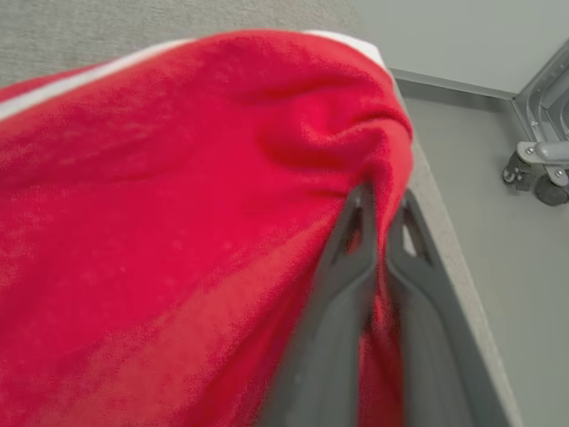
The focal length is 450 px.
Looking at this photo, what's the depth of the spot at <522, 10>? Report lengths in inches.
About 25.5 inches

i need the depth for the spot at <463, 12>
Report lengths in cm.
About 64.0 centimetres

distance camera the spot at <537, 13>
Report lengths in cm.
About 65.3 centimetres

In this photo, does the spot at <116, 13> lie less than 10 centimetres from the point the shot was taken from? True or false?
False

